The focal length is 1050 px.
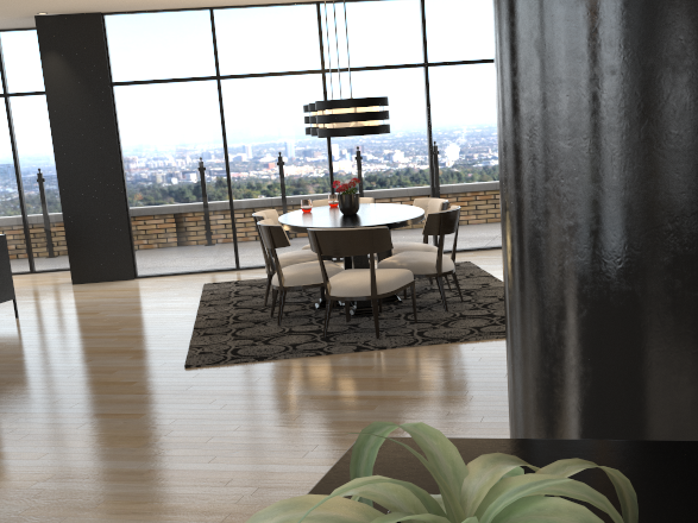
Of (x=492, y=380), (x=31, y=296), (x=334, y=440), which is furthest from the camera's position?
(x=31, y=296)

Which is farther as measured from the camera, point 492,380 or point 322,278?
point 322,278

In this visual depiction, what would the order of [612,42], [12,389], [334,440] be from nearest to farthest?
[612,42] < [334,440] < [12,389]

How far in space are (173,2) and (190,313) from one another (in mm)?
3351

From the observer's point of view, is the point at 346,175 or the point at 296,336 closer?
the point at 296,336

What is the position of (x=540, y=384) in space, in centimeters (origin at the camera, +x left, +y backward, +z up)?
(-47, -252, -30)

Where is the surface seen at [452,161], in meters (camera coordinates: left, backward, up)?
(-1.14, -11.65, 1.09)

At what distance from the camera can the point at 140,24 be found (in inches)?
442

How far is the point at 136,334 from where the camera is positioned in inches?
328

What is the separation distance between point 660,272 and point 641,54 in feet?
1.61

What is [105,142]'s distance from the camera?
11.2 m

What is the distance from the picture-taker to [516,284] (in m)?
2.55

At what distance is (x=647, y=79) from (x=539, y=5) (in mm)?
291

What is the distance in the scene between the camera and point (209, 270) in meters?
11.6

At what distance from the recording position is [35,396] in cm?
655

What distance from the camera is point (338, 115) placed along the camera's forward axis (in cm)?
762

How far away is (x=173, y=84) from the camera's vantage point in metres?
11.3

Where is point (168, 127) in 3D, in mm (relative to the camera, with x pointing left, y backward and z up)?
(1894, -11377, 1390)

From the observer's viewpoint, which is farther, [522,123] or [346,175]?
[346,175]

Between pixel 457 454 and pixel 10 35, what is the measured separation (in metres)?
12.3

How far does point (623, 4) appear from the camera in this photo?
2329mm

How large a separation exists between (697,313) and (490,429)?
279 centimetres

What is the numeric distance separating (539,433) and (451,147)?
365 inches
